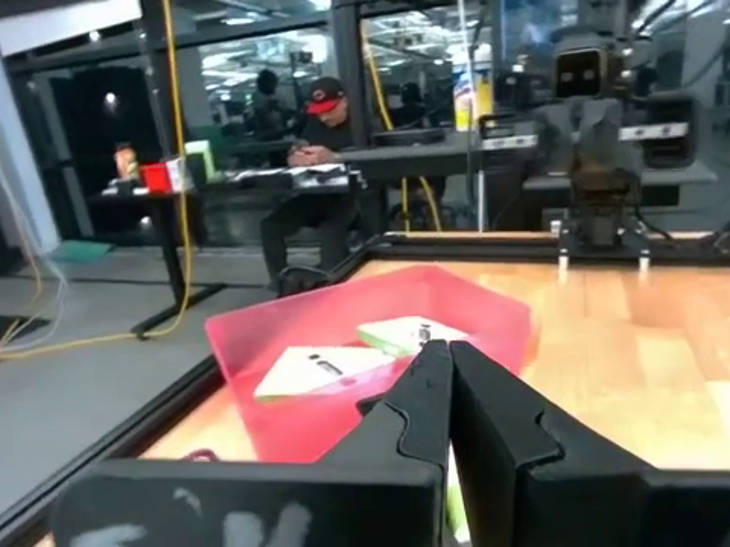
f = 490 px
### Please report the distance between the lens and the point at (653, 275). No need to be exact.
Around 64 cm

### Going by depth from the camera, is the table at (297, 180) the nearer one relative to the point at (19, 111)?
Yes

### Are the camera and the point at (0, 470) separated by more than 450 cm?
No

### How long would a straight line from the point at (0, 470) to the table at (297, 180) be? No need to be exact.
Around 158 cm

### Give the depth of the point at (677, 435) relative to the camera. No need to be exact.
Around 34 cm

